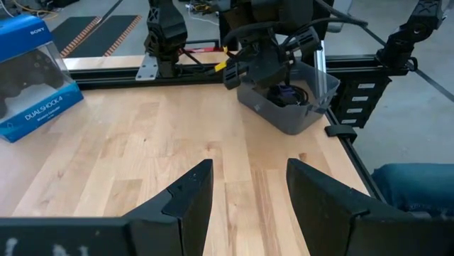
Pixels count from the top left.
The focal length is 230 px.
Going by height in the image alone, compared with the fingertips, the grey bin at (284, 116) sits higher.
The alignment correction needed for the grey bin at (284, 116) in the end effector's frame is 3.8 inches to the right and 2.8 inches down.
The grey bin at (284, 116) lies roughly 13.7 inches from the fingertips.
